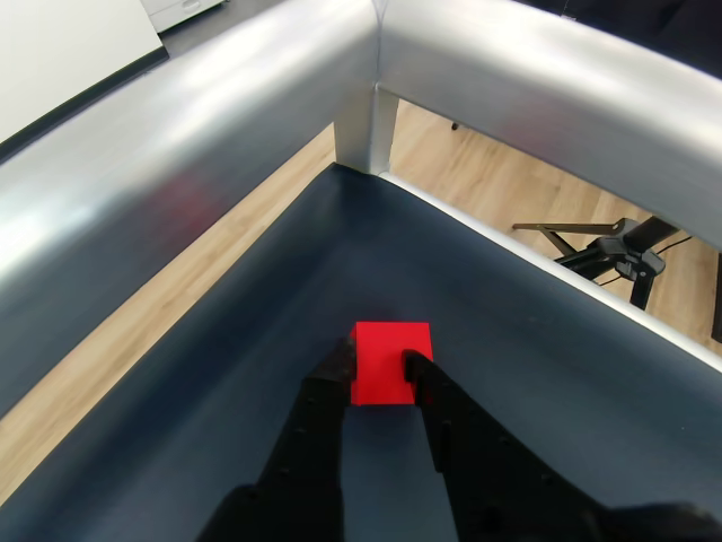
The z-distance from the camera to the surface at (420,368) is 4.1 in.
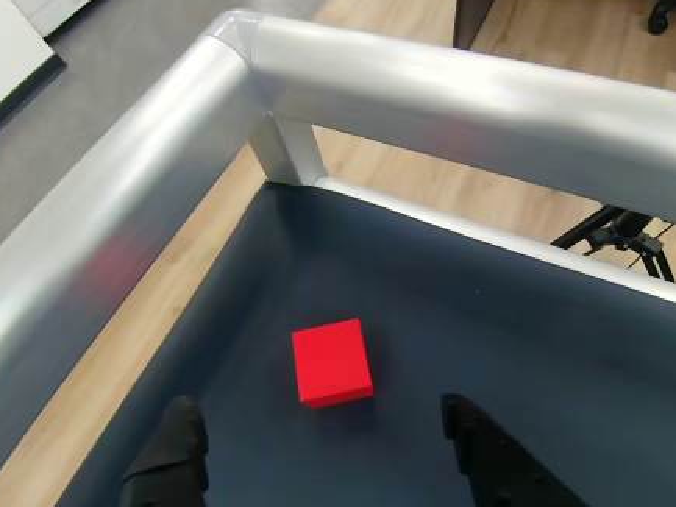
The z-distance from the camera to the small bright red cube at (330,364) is 6.1 in.
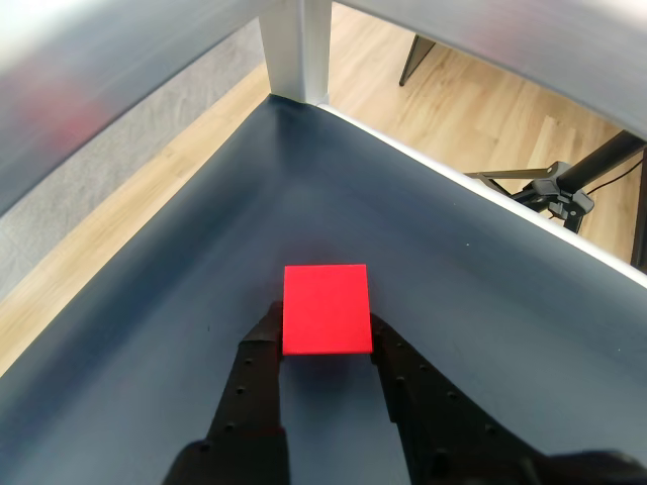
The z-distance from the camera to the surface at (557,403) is 4.0 in.
